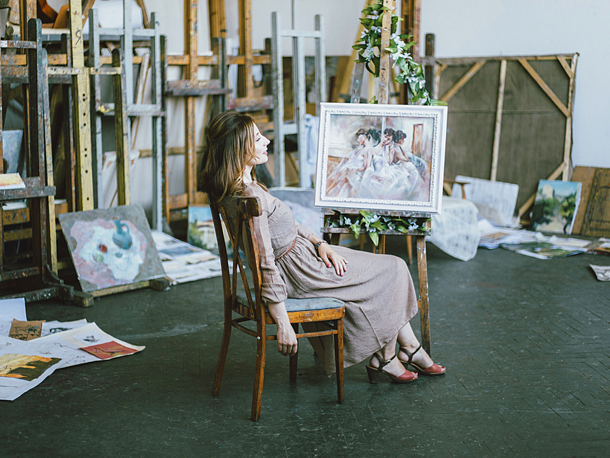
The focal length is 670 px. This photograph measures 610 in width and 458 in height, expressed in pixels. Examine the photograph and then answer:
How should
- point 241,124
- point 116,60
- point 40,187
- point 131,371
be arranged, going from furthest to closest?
point 116,60 → point 40,187 → point 131,371 → point 241,124

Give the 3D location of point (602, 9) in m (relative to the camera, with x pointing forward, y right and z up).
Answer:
(6.51, 2.86, 2.11)

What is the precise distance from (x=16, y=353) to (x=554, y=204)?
17.3ft

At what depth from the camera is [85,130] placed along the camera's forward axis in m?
4.74

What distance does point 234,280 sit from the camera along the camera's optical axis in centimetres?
284

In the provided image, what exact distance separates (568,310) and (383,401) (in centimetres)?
185

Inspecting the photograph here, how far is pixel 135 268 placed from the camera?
4.73m

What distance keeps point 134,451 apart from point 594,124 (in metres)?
5.84

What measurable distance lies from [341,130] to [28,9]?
2.57 metres

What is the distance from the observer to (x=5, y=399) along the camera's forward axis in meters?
2.84

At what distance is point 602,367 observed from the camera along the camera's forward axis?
328cm

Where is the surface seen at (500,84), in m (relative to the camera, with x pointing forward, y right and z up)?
(6.92, 2.00, 1.48)

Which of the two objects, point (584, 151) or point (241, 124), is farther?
point (584, 151)

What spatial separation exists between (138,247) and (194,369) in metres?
1.79

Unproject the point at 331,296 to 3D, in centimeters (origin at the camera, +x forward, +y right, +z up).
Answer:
(281, 11, -28)

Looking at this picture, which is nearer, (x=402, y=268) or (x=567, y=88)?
(x=402, y=268)

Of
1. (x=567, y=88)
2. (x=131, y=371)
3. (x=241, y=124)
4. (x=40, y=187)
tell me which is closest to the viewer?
(x=241, y=124)

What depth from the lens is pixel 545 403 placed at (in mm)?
2880

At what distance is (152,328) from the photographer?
388 centimetres

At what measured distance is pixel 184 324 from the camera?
3.96 meters

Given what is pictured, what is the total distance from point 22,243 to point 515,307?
12.6ft

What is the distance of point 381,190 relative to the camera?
345 cm
